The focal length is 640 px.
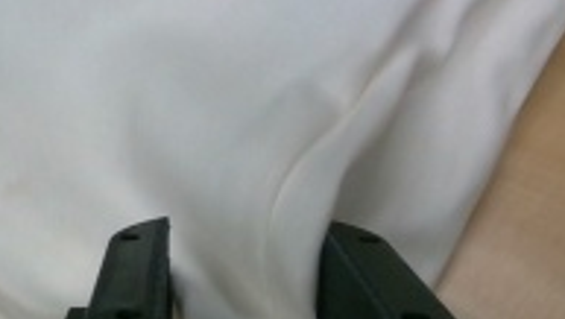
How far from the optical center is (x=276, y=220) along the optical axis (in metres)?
0.096

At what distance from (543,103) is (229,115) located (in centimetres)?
7.0

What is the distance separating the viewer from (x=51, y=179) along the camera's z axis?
4.93 inches

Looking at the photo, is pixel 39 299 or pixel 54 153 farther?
pixel 54 153

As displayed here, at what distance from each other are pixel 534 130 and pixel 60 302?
0.334 feet

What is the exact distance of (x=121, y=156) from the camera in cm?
12.1

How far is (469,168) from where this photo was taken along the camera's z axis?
12.2 cm

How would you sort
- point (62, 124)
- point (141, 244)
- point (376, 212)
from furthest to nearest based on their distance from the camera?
point (62, 124) > point (376, 212) > point (141, 244)

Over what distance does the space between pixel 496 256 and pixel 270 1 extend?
0.070 meters

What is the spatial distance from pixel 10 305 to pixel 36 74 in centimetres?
5.7

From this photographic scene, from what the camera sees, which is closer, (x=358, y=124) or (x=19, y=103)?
(x=358, y=124)

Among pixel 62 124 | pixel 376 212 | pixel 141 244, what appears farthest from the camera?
pixel 62 124

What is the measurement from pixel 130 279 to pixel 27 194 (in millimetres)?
57

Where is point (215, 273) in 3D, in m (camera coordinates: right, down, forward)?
(-0.010, 0.018, 0.097)

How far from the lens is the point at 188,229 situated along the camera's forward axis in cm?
10.3

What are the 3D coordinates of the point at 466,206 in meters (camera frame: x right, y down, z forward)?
(0.032, 0.009, 0.118)

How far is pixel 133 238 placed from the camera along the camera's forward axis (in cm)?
9.3

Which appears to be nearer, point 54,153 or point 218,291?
point 218,291

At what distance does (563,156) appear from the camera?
0.473ft

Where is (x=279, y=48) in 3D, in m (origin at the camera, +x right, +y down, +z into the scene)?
(-0.001, -0.022, 0.131)

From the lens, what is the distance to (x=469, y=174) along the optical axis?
121 millimetres

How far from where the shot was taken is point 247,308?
3.67 inches

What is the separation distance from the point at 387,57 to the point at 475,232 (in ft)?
0.117
